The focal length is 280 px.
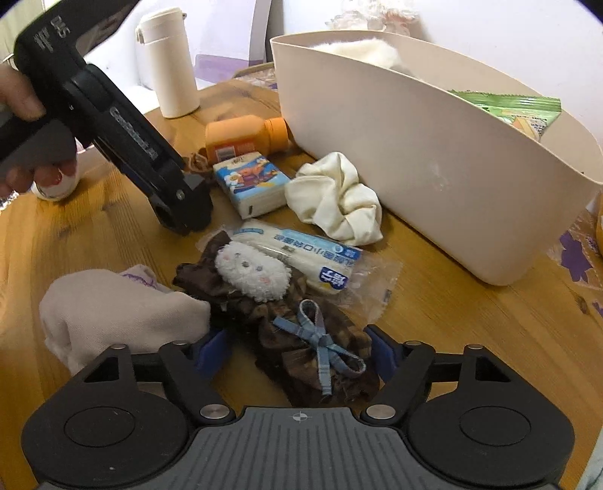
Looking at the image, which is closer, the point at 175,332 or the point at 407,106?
the point at 175,332

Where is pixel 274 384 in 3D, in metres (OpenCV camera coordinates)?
(-0.017, 0.067, 0.147)

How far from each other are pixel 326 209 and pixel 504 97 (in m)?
0.165

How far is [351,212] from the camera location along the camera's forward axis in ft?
0.609

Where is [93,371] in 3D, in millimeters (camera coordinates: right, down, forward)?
(-66, 33, 64)

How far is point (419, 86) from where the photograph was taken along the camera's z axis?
0.391 feet

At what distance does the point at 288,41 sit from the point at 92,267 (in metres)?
0.282

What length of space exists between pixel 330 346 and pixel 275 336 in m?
0.027

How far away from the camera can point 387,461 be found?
42mm

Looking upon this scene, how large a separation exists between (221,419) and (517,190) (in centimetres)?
16.1

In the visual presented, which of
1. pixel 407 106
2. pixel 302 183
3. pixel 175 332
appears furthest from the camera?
pixel 302 183

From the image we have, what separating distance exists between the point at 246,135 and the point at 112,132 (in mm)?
132

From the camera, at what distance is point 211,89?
42.0 cm

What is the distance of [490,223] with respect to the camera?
0.141m

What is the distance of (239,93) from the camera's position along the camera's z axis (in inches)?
15.40

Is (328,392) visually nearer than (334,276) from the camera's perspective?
Yes

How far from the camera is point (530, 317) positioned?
0.541ft

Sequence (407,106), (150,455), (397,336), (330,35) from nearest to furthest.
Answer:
1. (150,455)
2. (407,106)
3. (397,336)
4. (330,35)

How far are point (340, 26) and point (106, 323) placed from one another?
0.453 m

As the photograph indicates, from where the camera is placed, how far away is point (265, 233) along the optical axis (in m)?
0.183

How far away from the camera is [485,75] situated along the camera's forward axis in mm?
210

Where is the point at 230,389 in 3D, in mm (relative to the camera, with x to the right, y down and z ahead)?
(-42, 71, 145)

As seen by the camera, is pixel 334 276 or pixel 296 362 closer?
pixel 296 362
